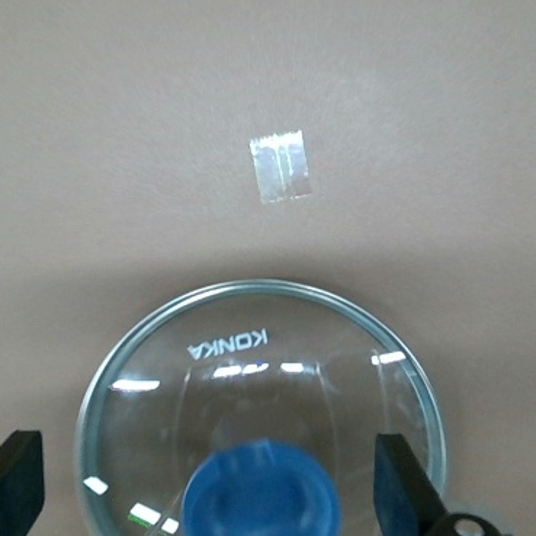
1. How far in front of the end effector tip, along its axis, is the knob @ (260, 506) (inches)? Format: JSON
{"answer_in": 2.8}
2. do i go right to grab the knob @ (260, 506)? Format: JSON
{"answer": true}
